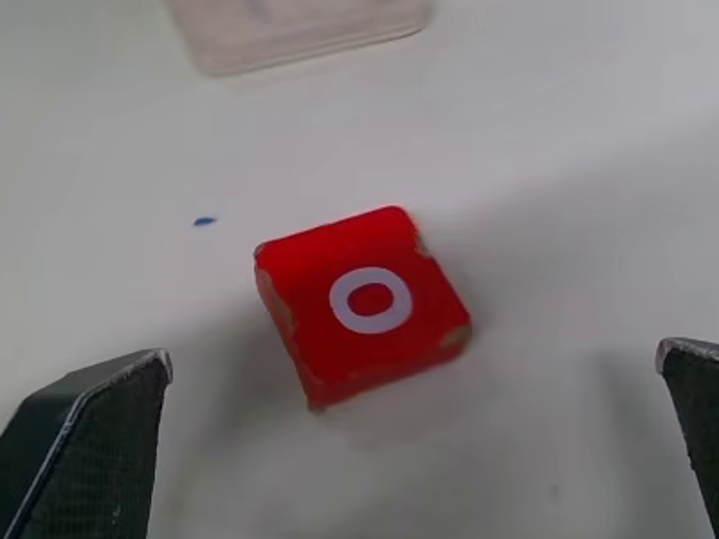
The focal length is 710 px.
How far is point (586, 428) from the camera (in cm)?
12.1
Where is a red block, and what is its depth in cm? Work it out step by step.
Pixel: (366, 312)
Endpoints: (279, 330), (442, 270)
Size in the image = √((442 - 279)² + (330 - 270)²) = 174 px
Real size ≈ 3.1 cm
Distance from the camera = focal length × real size / size in the image = 710 × 3.1 / 174 = 12.6 cm
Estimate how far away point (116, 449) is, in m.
0.081
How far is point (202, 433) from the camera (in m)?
0.118
